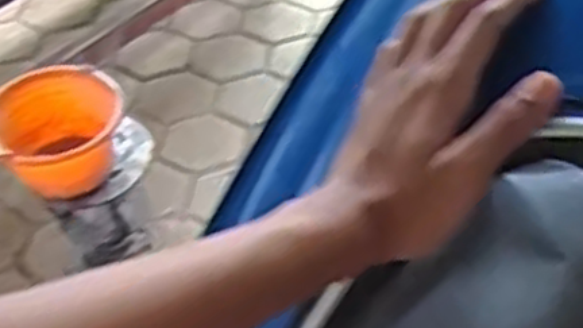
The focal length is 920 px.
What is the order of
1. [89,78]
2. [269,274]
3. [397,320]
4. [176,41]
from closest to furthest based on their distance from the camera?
[269,274]
[397,320]
[89,78]
[176,41]

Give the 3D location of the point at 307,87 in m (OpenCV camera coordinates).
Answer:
(0.010, -0.051, 0.609)

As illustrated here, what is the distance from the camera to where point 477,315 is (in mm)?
683

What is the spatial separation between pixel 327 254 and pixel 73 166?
133.5 centimetres

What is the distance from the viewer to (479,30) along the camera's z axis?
0.440 metres

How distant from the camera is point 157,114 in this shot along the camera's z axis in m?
2.290

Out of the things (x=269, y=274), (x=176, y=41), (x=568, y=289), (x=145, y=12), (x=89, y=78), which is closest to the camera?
(x=269, y=274)

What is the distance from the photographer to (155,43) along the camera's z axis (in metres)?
2.517

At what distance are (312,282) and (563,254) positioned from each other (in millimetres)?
315

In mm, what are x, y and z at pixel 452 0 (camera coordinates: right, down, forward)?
(82, -84, 462)

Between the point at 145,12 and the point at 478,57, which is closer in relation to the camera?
the point at 478,57

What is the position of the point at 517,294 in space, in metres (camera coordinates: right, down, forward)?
(0.165, 0.096, 0.662)

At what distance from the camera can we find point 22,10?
2.539 meters

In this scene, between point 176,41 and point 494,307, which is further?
point 176,41

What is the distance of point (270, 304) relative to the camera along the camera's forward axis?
1.297 ft

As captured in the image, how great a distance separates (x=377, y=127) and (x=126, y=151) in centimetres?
139.6

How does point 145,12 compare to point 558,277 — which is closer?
point 558,277

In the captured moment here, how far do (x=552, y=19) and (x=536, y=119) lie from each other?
25.7cm

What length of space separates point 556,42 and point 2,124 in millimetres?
1337

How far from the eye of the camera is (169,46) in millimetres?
2544

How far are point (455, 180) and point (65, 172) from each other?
1.354m

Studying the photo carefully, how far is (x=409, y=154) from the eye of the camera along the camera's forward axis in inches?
16.67

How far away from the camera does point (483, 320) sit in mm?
673
